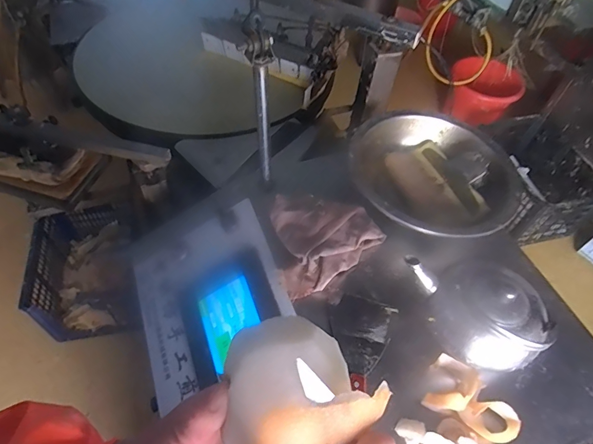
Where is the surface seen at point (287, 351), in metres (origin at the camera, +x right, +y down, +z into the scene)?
(-0.005, 0.070, 0.216)

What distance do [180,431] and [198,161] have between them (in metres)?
0.738

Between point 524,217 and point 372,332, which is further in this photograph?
point 524,217

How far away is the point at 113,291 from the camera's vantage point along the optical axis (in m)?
1.163

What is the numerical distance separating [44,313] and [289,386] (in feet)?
3.990

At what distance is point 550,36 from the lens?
155.7cm

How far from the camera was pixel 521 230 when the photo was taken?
1.546 metres

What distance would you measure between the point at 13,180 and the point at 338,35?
0.758 metres

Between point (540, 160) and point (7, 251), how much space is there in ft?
7.261

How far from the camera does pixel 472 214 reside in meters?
0.617

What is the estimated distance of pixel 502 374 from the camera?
1.672 ft

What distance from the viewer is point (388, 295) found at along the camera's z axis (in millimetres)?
561

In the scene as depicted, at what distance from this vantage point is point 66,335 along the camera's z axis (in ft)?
4.000

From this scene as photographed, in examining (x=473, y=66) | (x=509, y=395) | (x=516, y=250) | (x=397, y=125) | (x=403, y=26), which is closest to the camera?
(x=509, y=395)

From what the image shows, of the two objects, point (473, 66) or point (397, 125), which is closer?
point (397, 125)

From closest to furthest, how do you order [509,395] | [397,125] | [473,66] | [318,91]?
[509,395]
[397,125]
[318,91]
[473,66]

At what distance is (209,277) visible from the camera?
2.003ft

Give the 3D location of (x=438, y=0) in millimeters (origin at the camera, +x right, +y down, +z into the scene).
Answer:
(635, -989, 1794)

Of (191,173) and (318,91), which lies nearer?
(191,173)

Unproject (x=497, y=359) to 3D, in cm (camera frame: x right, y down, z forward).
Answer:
(23.2, 15.9, 46.4)

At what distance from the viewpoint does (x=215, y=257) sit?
2.044ft

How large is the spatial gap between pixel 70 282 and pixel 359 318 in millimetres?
1158

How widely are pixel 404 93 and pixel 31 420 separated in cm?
213.0
